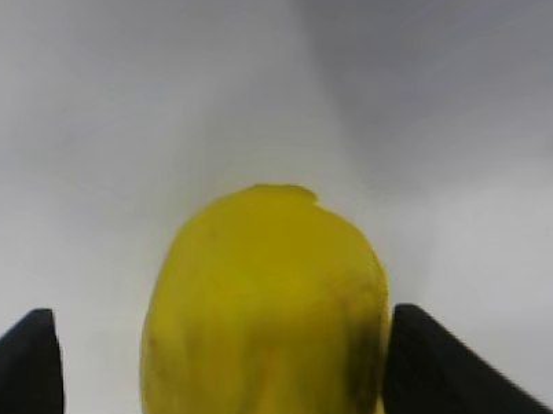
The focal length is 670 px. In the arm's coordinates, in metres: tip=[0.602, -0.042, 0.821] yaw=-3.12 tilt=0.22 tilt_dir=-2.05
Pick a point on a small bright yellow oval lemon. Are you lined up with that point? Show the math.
Small bright yellow oval lemon: at (262, 366)
Spot straight below the gripper: (220, 353)
Error right in the image ~ 0.006 m
Error up in the image ~ 0.001 m
Image right, in the arm's axes = (cos(yaw), sin(yaw)) = (cos(-3.12), sin(-3.12)) = (-1.000, -0.022)
Image up, in the arm's axes = (-sin(yaw), cos(yaw)) = (0.022, -1.000)
Move = error right * image right + error up * image up = 0.006 * (-1.000, -0.022) + 0.001 * (0.022, -1.000) = (-0.006, -0.001) m
New position = tip + move = (0.602, -0.042) + (-0.006, -0.001) = (0.596, -0.043) m
Distance to move = sqrt((-0.006)**2 + (-0.001)**2) = 0.006 m
Lined up (within 0.02 m)? 0.006 < 0.02, so yes
